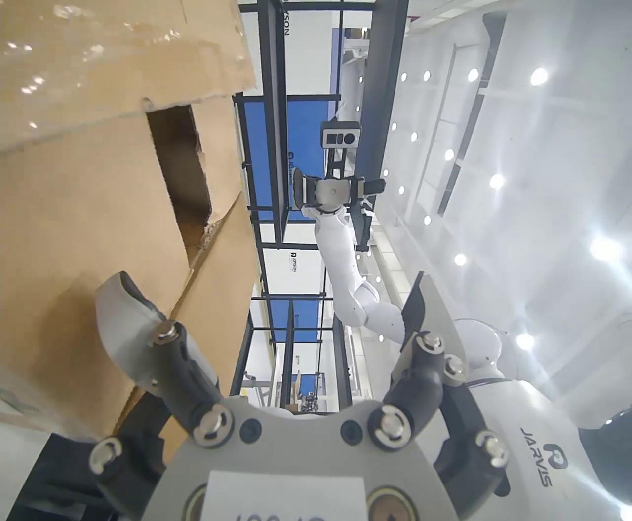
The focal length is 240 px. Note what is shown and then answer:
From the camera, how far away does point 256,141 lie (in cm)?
275.0

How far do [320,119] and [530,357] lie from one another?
4.789m

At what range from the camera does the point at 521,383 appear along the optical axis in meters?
0.379

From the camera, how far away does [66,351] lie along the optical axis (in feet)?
0.262

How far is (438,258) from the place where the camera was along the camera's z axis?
16.806ft

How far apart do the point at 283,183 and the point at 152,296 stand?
37.43 inches

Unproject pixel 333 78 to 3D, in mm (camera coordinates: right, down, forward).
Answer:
(323, -1914, 2349)

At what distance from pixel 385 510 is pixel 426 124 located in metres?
6.129

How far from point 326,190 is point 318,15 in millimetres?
2734

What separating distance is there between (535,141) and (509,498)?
4.987m

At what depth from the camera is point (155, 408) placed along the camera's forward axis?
0.268 feet

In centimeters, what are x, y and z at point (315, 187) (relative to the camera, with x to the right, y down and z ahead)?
(2.1, -12.6, 38.2)

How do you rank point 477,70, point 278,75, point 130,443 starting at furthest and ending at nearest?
point 477,70 → point 278,75 → point 130,443

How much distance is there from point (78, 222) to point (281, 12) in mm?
1039

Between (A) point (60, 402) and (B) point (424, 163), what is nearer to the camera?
(A) point (60, 402)

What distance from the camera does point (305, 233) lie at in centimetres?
346.7

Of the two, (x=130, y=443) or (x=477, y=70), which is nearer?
(x=130, y=443)

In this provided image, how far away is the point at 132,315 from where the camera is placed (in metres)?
0.083

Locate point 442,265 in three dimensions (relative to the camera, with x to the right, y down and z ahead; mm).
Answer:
(3064, 8, 5081)

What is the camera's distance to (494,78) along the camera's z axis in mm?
3481

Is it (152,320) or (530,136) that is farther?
(530,136)

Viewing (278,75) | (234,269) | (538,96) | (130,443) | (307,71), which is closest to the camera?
(130,443)

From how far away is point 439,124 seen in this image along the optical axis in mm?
4522
